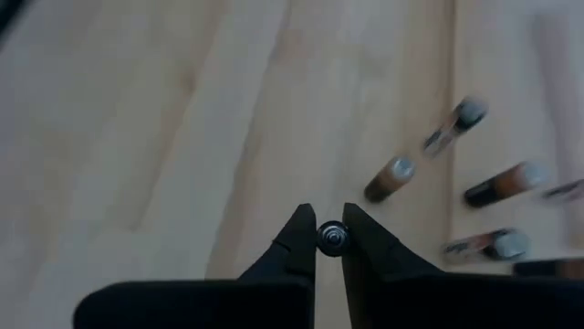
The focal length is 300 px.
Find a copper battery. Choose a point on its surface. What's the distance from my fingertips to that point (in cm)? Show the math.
Where the fingertips would meet: pixel (322, 217), depth ≈ 10.9 cm
Copper battery: pixel (394, 176), depth ≈ 14.2 cm
Ahead = object depth − fingertip depth = 14.2 − 10.9 = 3.3 cm
Right of the fingertips ≈ 3.8 cm
Down from the fingertips ≈ -1.4 cm
Straight-line distance = √(ahead² + right² + down²) = √(3.3² + 3.8² + (-1.4)²) = 5.2 cm
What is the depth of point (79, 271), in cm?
16.4
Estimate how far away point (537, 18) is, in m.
0.246
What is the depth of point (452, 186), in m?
0.191
